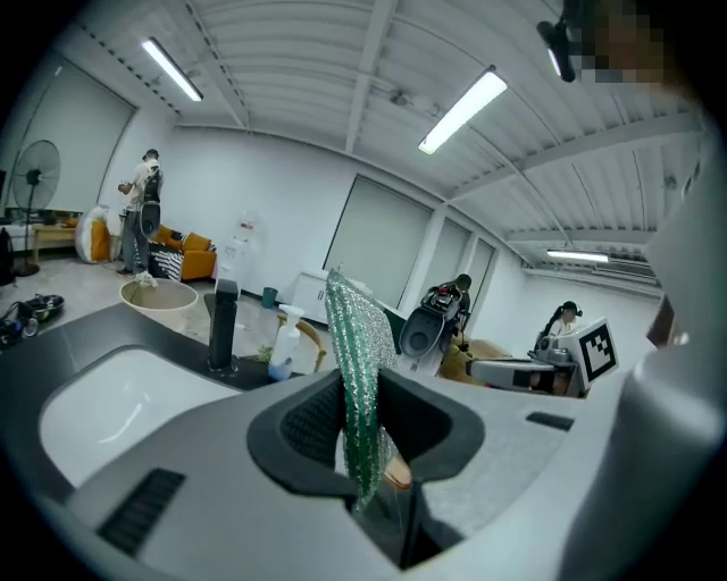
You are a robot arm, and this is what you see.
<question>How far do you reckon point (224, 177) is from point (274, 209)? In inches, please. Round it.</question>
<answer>around 45 in</answer>
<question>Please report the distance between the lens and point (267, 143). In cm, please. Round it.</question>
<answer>around 219 cm</answer>
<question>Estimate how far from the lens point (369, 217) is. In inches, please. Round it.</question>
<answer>around 115 in</answer>
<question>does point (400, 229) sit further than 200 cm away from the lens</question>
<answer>yes</answer>
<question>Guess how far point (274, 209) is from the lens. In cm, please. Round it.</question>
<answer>around 246 cm</answer>
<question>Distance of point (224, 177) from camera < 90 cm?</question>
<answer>no</answer>
